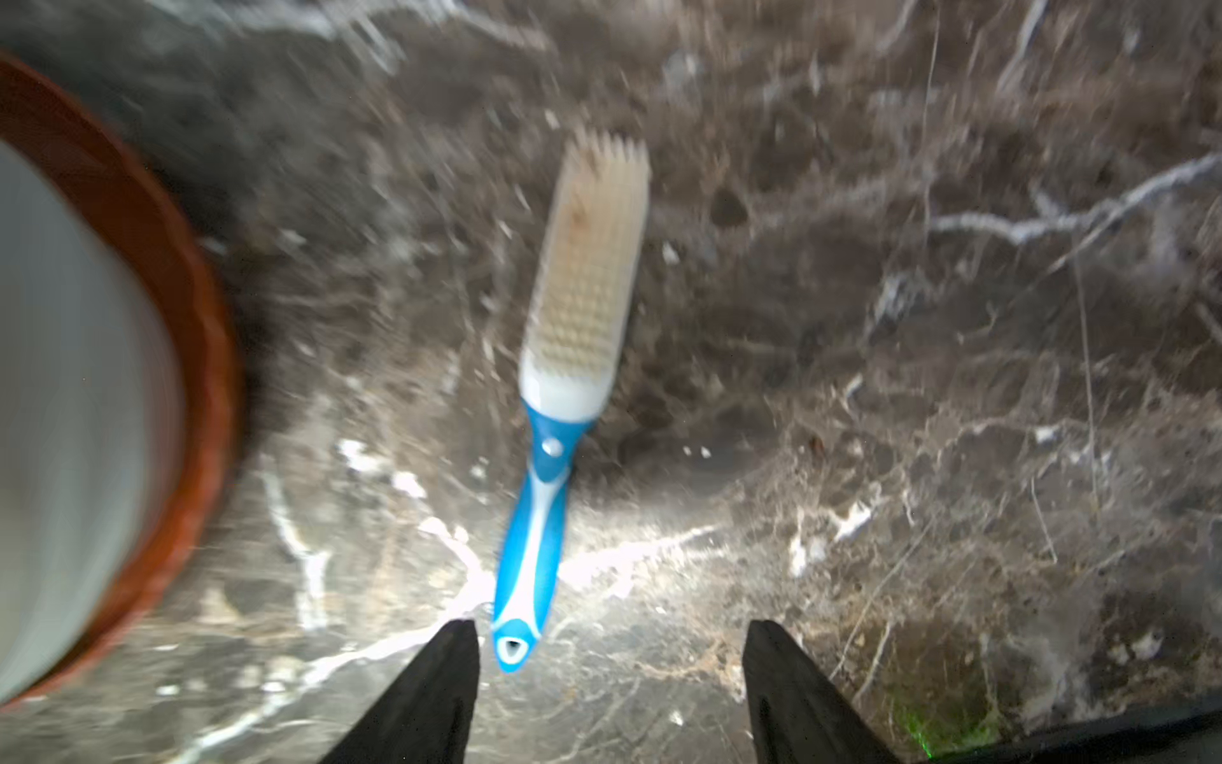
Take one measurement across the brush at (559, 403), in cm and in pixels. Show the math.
True size: about 3.2 cm
Endpoints: (521, 396), (601, 412)
Size in the image = sqrt((601 - 521)^2 + (412 - 396)^2) = 82 px
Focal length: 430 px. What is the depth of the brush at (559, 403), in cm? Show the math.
Distance = focal length * true size / size in the image = 430 * 3.2 / 82 = 16.8 cm
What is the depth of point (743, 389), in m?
0.181
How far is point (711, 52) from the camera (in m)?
0.175
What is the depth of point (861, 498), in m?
0.187
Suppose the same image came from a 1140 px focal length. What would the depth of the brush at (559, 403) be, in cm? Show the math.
Distance = focal length * true size / size in the image = 1140 * 3.2 / 82 = 44.5 cm
